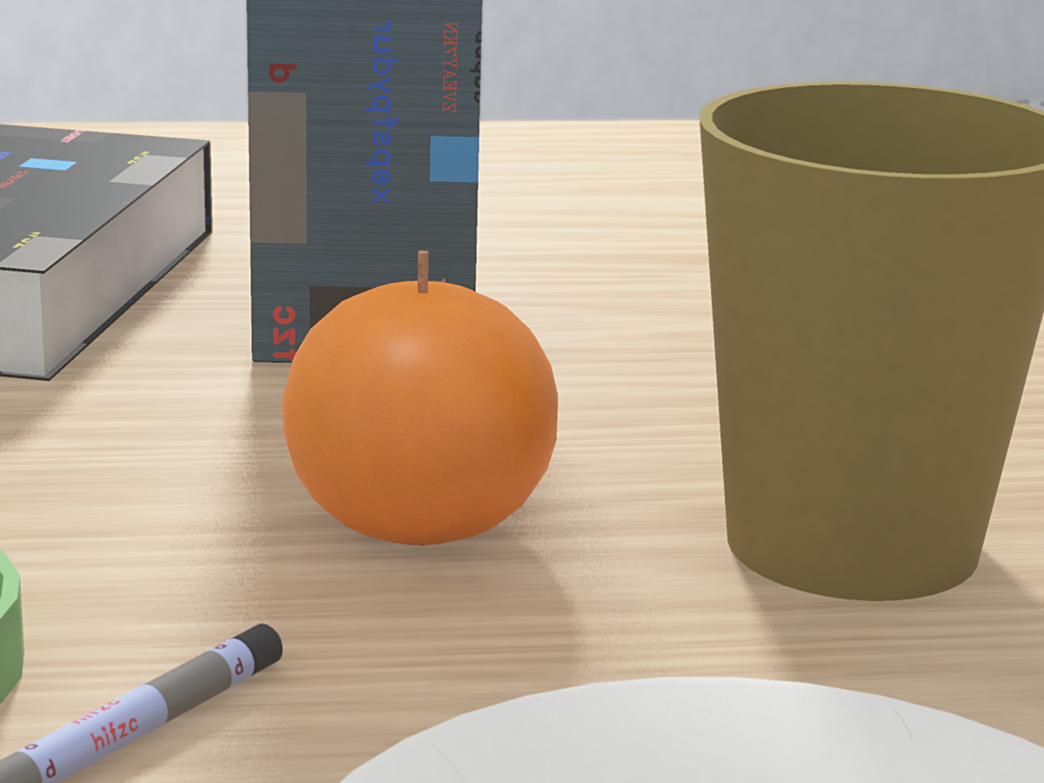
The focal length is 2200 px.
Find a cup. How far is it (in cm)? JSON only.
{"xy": [869, 324], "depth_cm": 49.1}
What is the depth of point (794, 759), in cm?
43.1
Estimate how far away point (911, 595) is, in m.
0.53
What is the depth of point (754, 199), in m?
0.49
